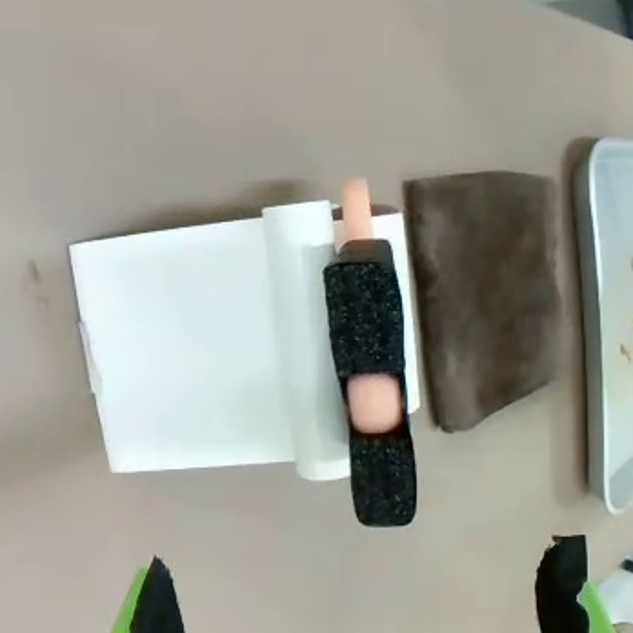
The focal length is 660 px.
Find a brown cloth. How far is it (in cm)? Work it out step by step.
Position in the image: (484, 228)
Opposite edges: (479, 173), (499, 408)
Apparent size = √((499 - 479)² + (408 - 173)²) = 236 px
Physical size ≈ 16.8 cm
Distance = focal length × physical size / apparent size = 660 × 16.8 / 236 = 47.0 cm
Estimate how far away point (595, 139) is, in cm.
56.2
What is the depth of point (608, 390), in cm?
60.4
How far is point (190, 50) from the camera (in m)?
0.29
